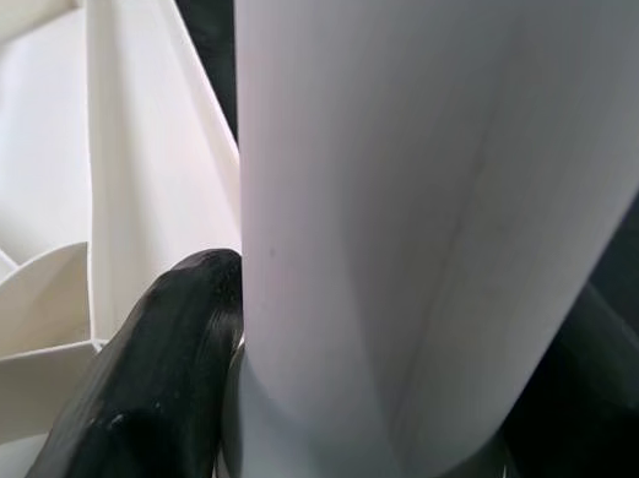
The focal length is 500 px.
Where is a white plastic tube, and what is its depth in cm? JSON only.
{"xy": [464, 96], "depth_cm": 4.2}
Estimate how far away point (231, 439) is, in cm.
6.7
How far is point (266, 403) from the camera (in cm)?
6.1
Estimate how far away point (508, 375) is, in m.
0.056
